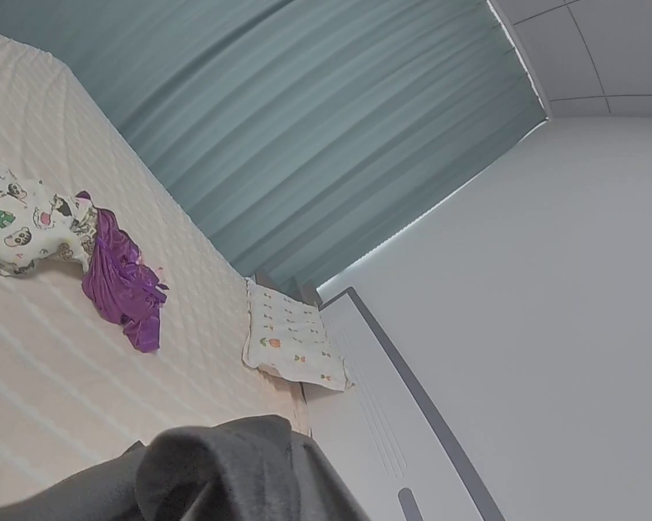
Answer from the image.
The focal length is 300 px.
The photo places the point at 180,147 at a depth of one hundred sixty centimetres.
The photo places the point at 179,107 at a depth of one hundred fifty-three centimetres.
The photo places the point at 295,312 at a depth of one hundred forty-eight centimetres.
The photo places the point at 454,105 at a depth of one hundred eighty-seven centimetres.
The photo places the point at 360,152 at a depth of one hundred eighty-six centimetres.
The photo places the point at 105,394 at a depth of forty centimetres.
Straight-line distance, the point at 180,147 to the point at 105,394: one hundred fifty-nine centimetres.
